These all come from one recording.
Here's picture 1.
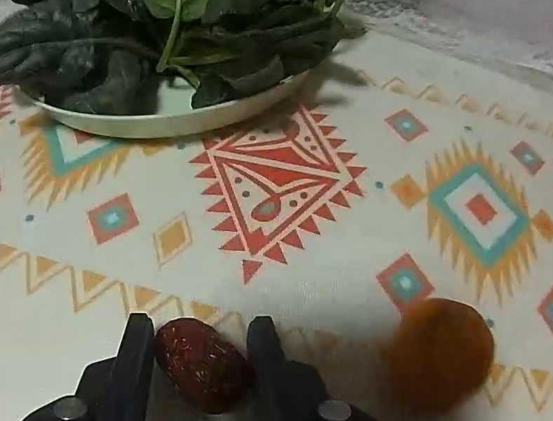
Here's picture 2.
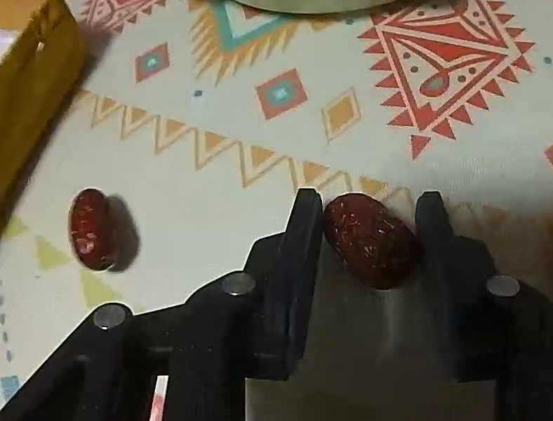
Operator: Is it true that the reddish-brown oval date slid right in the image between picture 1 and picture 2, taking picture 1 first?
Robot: yes
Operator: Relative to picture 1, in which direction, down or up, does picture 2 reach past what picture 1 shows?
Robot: down
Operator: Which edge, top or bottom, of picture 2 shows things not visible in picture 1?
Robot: bottom
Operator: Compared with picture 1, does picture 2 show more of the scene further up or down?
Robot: down
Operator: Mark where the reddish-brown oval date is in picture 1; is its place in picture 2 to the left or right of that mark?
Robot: right
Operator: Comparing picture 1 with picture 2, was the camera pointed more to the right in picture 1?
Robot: yes
